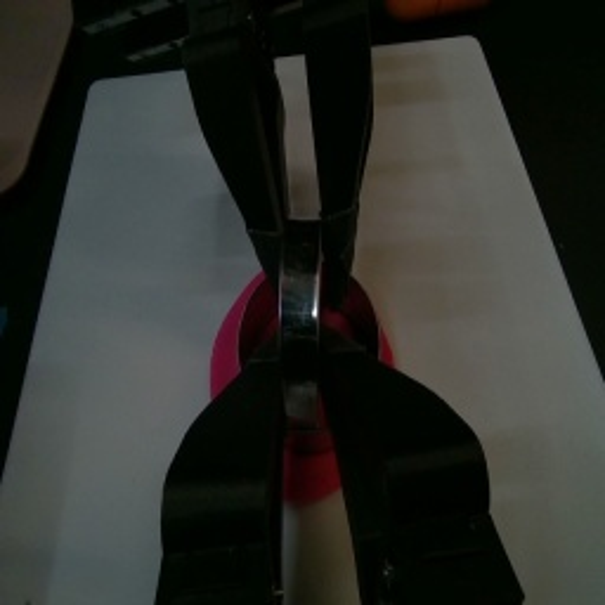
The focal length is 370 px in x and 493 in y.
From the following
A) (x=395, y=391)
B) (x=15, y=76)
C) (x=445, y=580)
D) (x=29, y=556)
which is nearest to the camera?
(x=445, y=580)

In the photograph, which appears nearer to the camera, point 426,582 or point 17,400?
point 426,582

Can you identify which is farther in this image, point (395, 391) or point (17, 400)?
point (17, 400)

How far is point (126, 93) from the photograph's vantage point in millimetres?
205

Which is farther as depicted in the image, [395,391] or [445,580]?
[395,391]

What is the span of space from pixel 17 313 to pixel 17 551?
0.254 feet

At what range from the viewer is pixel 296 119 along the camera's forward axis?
202 millimetres

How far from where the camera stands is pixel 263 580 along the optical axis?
66 millimetres

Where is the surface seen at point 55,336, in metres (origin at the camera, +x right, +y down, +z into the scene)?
(-0.111, 0.010, 0.163)

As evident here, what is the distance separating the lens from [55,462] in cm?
14.6

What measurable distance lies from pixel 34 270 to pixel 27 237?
0.052 ft

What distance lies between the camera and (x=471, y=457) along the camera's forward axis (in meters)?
0.07

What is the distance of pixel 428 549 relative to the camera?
2.70 inches

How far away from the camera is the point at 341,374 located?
10.7cm

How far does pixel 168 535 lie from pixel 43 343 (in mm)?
130

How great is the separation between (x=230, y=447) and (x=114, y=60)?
0.21 m

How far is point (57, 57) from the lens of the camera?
21.3cm

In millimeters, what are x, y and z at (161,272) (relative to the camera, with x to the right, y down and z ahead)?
(-67, -12, 171)

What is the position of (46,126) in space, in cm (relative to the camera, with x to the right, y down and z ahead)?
(-14.2, -7.5, 20.0)

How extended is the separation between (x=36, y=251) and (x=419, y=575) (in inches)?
7.68

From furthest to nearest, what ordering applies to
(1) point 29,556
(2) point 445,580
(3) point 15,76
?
(3) point 15,76 → (1) point 29,556 → (2) point 445,580

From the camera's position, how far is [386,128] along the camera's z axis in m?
0.20
